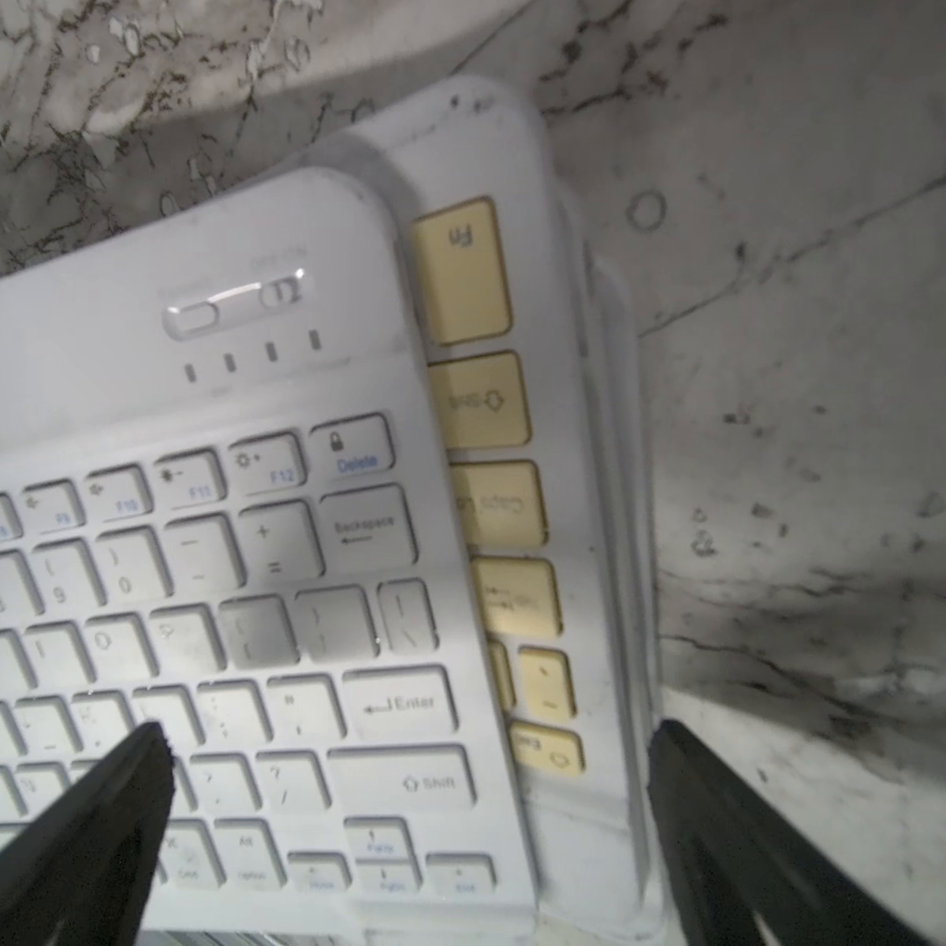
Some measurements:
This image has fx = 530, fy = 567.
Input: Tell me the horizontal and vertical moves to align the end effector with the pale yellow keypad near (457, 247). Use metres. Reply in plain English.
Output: Move 0.006 meters right and 0.079 meters up.
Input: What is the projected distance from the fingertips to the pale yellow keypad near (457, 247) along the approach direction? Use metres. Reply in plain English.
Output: About 0.020 meters along the axis.
